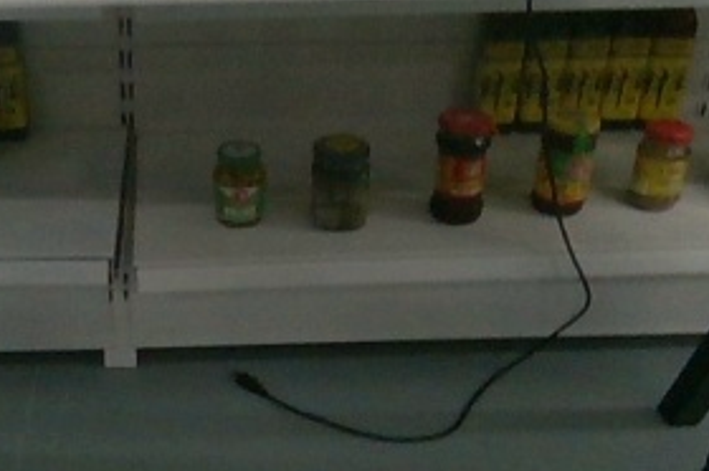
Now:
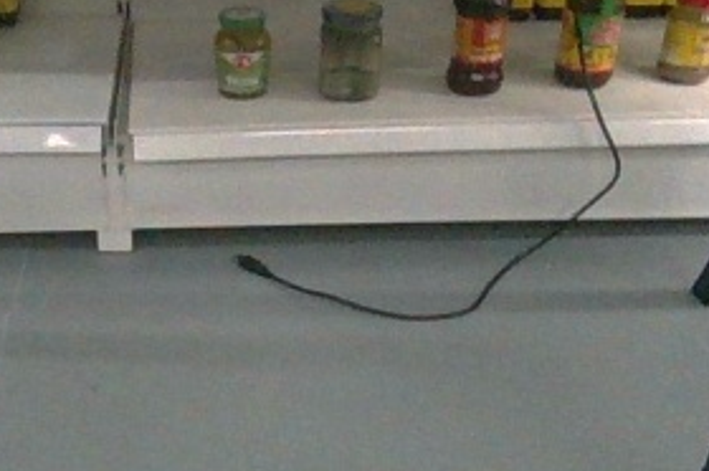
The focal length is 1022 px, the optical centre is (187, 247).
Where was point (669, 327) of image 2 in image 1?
[636, 448]
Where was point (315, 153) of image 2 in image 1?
[307, 282]
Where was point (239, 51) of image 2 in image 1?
[236, 186]
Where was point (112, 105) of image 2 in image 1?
[118, 236]
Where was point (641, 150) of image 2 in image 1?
[610, 281]
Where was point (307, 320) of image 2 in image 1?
[299, 442]
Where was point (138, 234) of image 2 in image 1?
[141, 352]
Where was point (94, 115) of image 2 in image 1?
[101, 248]
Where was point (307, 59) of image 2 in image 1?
[300, 183]
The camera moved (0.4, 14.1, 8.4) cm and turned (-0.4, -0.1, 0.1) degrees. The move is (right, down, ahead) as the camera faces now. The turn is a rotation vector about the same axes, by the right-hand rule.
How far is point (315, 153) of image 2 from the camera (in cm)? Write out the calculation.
Match in image 1: (307, 282)
Lens distortion: small
Without the rotation = (307, 282) rotated by (0.4, 0.1, -0.1) degrees = (309, 275)
Shift in y = 275 - 153 = 122 px
Pixels from centre = 275 - 247 = 28 px
Depth = (focal length * move down - pixels from centre * move ahead) / shift = (1022 * 14.1 - 28 * 8.4) / 122 = (14410.2 - 235.2) / 122 = 14175 / 122 = 116.2 cm
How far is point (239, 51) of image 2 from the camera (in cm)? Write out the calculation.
Match in image 1: (236, 186)
Lens distortion: small
Without the rotation = (236, 186) rotated by (0.4, 0.1, -0.1) degrees = (238, 179)
Shift in y = 179 - 51 = 128 px
Pixels from centre = 179 - 247 = -68 px
Depth = (focal length * move down - pixels from centre * move ahead) / shift = (1022 * 14.1 - (-68) * 8.4) / 128 = (14410.2 - (-571.2)) / 128 = 14981.4 / 128 = 117.0 cm
